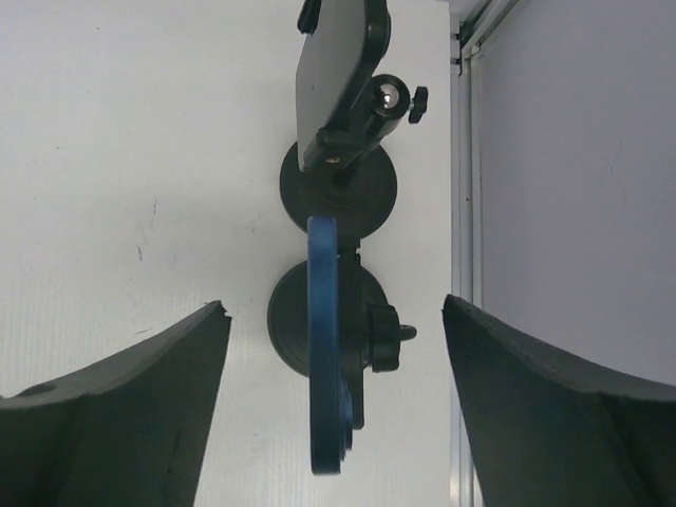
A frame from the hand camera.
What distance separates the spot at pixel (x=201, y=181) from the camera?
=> 381 millimeters
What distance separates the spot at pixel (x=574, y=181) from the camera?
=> 319 millimeters
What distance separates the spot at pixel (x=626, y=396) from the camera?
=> 61 millimeters
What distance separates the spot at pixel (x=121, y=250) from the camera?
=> 363 millimeters
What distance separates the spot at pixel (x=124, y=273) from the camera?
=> 361 millimeters
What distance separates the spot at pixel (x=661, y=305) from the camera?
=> 243 millimeters
